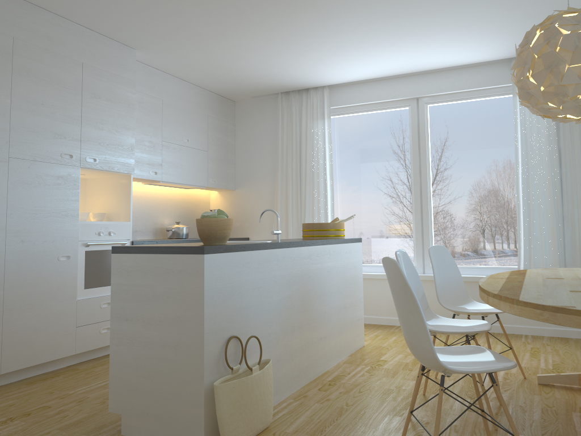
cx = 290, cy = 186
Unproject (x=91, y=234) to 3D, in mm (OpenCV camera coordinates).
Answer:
(-1616, 389, 4080)

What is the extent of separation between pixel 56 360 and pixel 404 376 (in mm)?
2586

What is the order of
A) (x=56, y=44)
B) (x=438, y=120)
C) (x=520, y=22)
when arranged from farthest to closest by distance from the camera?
(x=438, y=120) > (x=520, y=22) > (x=56, y=44)

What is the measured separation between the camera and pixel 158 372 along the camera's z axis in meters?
2.47

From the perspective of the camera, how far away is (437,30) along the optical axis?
14.0 feet

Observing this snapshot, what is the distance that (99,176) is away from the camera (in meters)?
4.58

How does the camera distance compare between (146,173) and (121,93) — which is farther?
(146,173)

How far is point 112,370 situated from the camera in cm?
260

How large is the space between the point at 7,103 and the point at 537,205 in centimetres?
456

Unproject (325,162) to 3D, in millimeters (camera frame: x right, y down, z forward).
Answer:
(403, -279, 5799)

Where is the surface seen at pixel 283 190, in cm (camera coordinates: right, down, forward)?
(-9, 5, 603)

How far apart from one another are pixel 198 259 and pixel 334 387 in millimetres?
1479

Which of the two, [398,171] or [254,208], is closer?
[398,171]

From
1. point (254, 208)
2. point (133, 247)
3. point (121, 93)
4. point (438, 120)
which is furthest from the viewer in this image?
point (254, 208)

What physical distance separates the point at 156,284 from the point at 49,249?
1619 mm

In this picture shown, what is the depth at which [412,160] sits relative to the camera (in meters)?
5.49

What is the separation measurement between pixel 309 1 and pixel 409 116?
2.28 meters

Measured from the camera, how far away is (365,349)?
431 centimetres

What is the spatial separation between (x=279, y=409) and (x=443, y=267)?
1599mm

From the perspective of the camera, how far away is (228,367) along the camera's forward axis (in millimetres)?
2535

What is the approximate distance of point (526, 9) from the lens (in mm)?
3898

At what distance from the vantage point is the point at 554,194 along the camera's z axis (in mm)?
4715

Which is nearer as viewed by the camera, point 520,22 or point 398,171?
point 520,22
